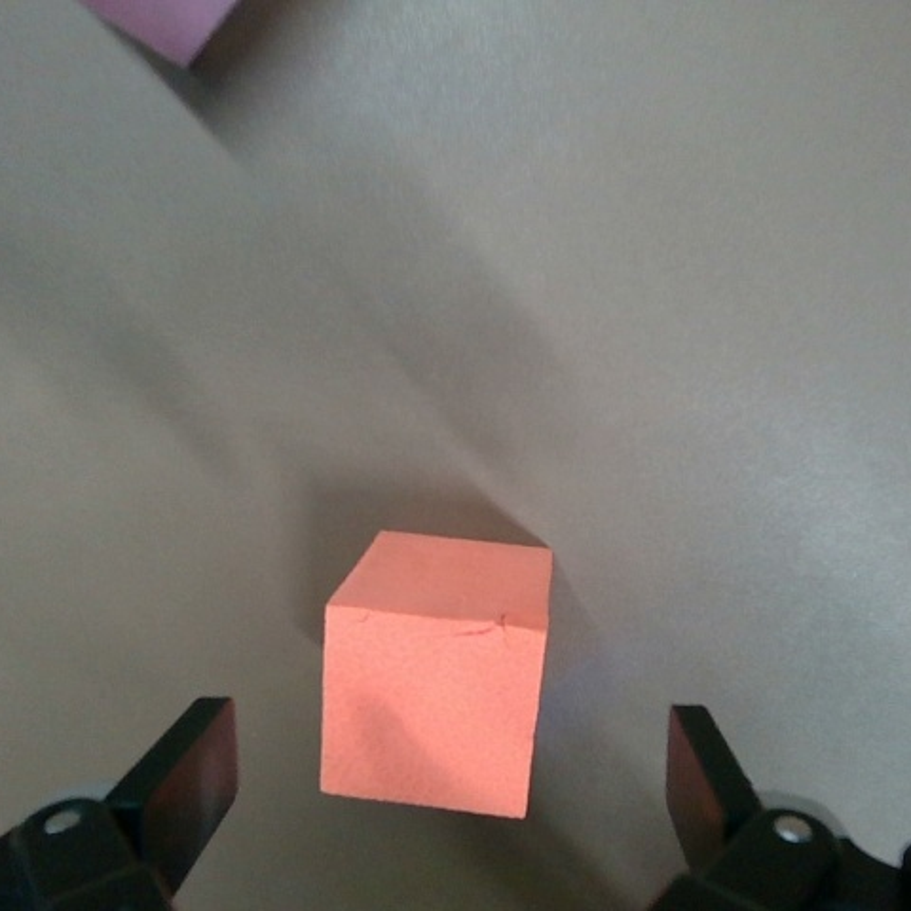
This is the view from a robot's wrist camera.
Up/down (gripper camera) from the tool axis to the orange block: Up
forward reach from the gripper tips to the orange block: 1.2 inches
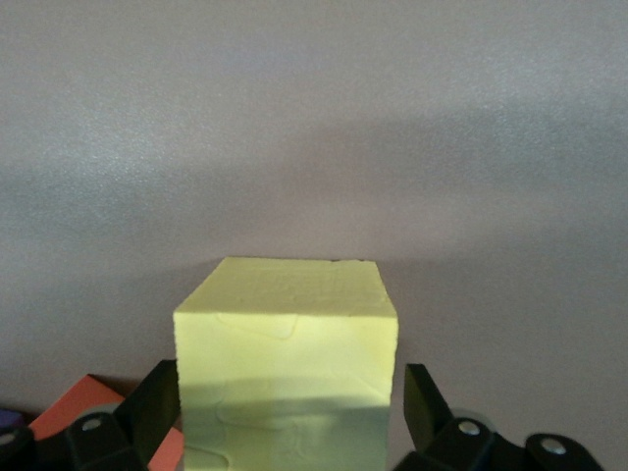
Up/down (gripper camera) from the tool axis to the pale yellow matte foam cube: Up
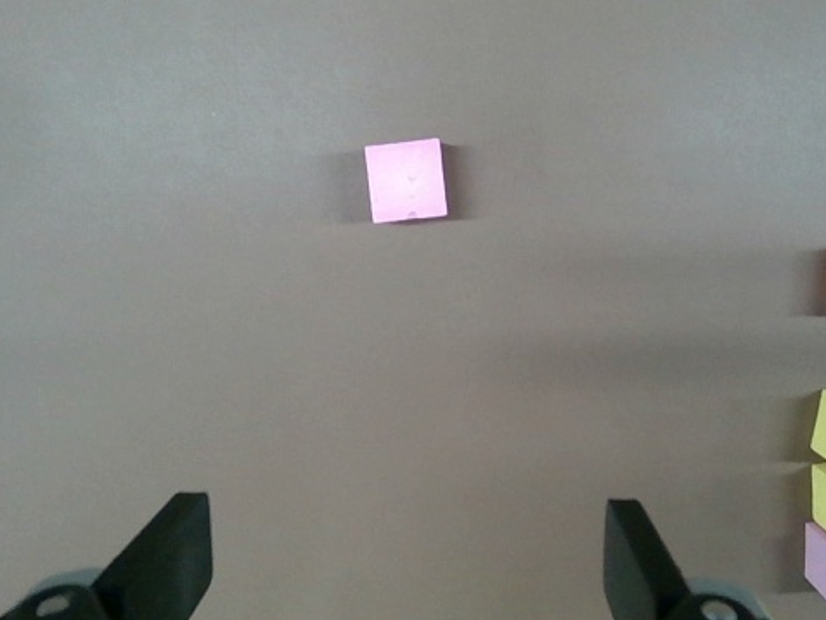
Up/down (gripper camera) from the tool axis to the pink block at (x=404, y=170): Up
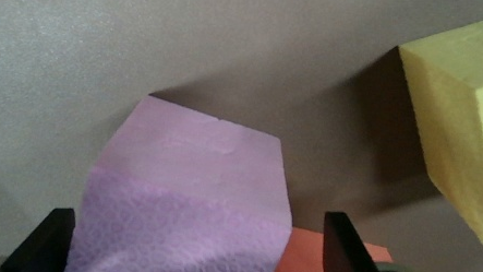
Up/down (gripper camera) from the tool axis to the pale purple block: Up
